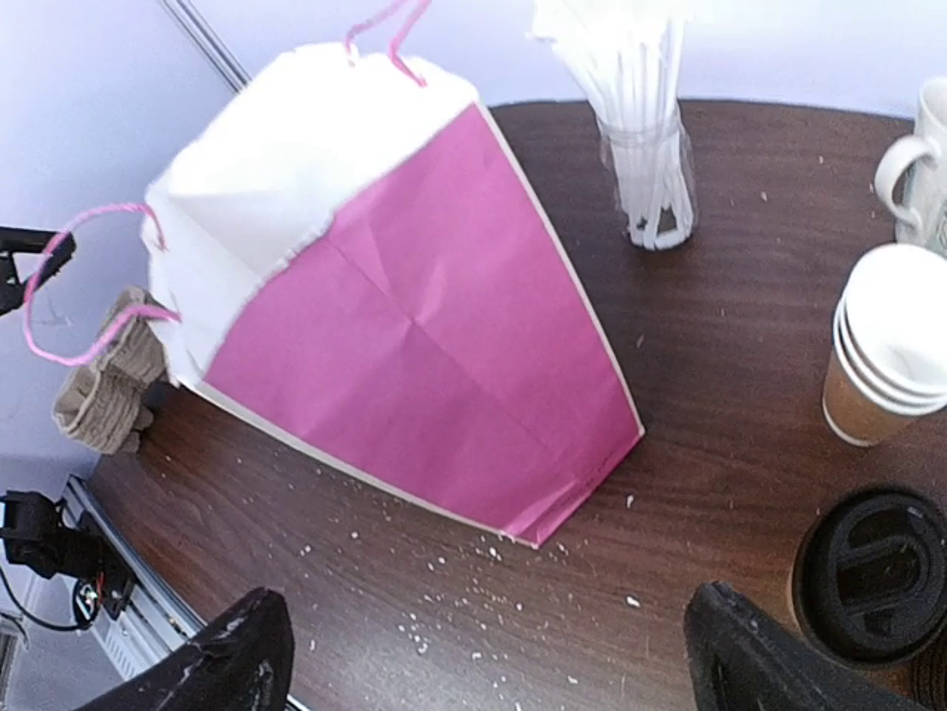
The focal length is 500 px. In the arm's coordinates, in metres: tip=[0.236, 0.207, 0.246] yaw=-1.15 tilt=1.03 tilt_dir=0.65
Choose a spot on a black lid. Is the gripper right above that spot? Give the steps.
Black lid: at (869, 591)
Spot straight below the gripper: (624, 629)
Offset right in the picture ~ 0.125 m
Offset up in the picture ~ -0.008 m (measured parallel to the ground, though from here the point appears above the landing spot)
Picture right, in the arm's axes = (cos(yaw), sin(yaw)) = (cos(-1.15), sin(-1.15)) = (0.408, -0.913)
Picture up, in the arm's axes = (-sin(yaw), cos(yaw)) = (0.913, 0.408)
Move = offset right * picture right + offset up * picture up = 0.125 * (0.408, -0.913) + (-0.008) * (0.913, 0.408) = (0.044, -0.117) m
New position = tip + move = (0.236, 0.207) + (0.044, -0.117) = (0.280, 0.090) m
Distance to move = sqrt(0.044**2 + (-0.117)**2) = 0.125 m
Lined up (within 0.02 m)? 0.125 >= 0.02, so no
